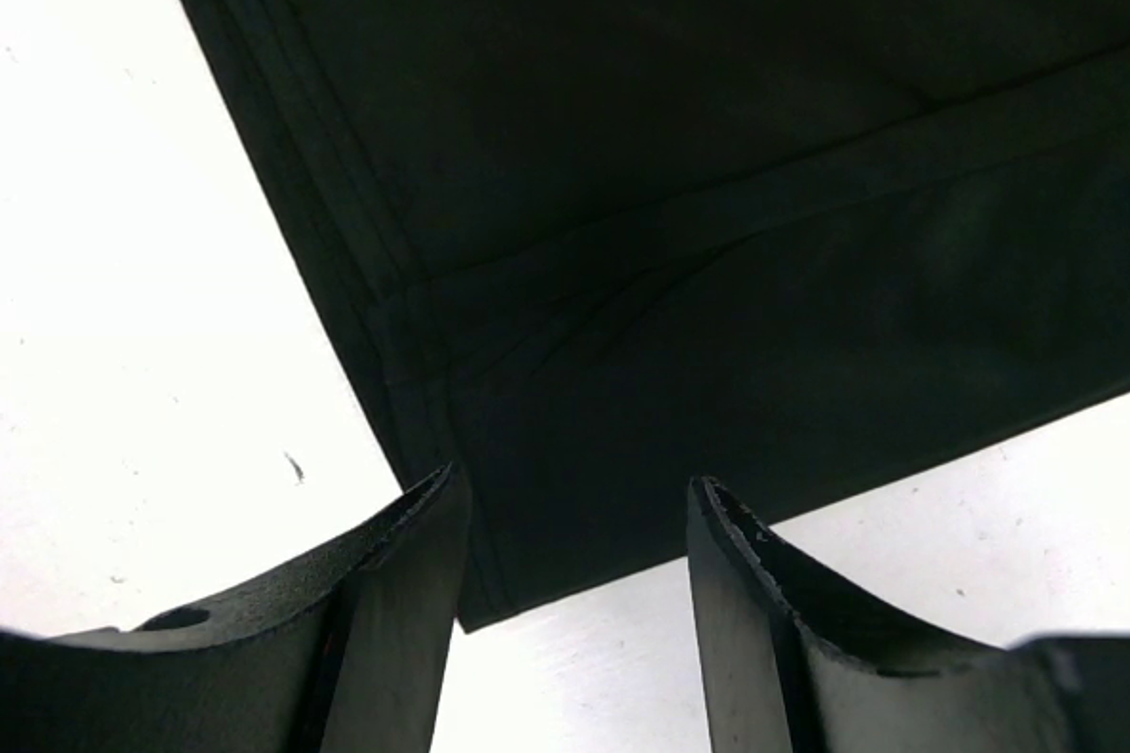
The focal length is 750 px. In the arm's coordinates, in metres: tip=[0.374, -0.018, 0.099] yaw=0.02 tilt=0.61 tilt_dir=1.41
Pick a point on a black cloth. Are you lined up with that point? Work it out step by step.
Black cloth: pixel (793, 220)
Spot straight below the gripper: (555, 381)
Error right in the image ~ 0.073 m
Error up in the image ~ 0.050 m
Image right, in the arm's axes = (cos(yaw), sin(yaw)) = (cos(0.02), sin(0.02)) = (1.000, 0.020)
Image up, in the arm's axes = (-sin(yaw), cos(yaw)) = (-0.020, 1.000)
Move = error right * image right + error up * image up = 0.073 * (1.000, 0.020) + 0.050 * (-0.020, 1.000) = (0.072, 0.051) m
New position = tip + move = (0.374, -0.018) + (0.072, 0.051) = (0.446, 0.033) m
Length of the move = sqrt(0.072**2 + 0.051**2) = 0.088 m
Lined up (within 0.02 m)? 0.088 >= 0.02, so no
